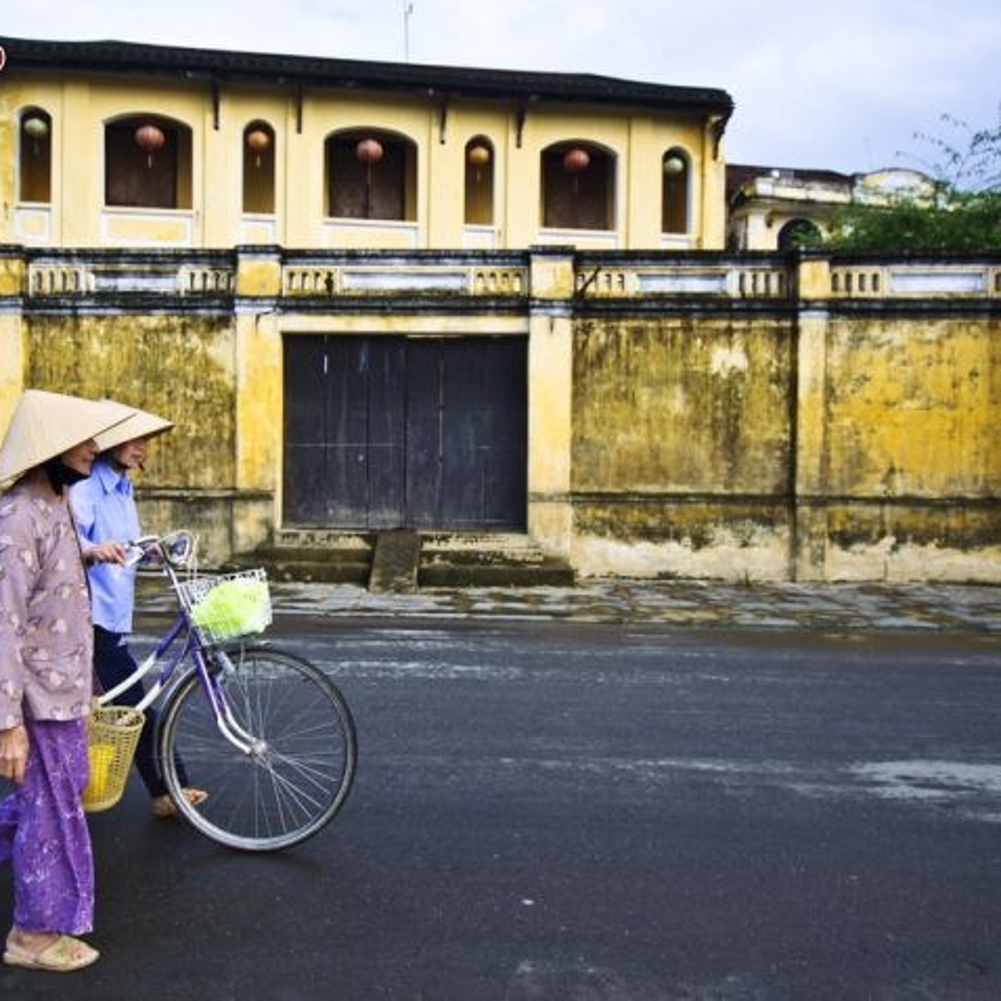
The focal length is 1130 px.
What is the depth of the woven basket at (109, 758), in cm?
422.7
